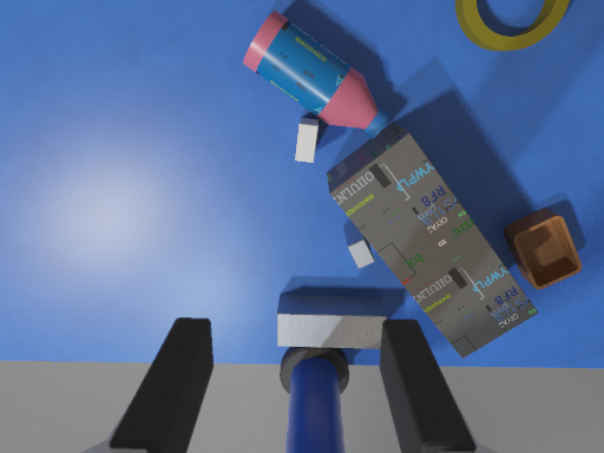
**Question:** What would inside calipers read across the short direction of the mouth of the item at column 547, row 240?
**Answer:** 49 mm

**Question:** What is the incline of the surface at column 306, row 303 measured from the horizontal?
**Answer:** 90 deg

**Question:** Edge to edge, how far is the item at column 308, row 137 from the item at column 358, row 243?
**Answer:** 93 mm

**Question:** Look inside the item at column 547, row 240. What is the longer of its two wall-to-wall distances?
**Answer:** 69 mm

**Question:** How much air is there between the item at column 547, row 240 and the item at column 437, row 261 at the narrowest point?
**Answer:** 19 mm

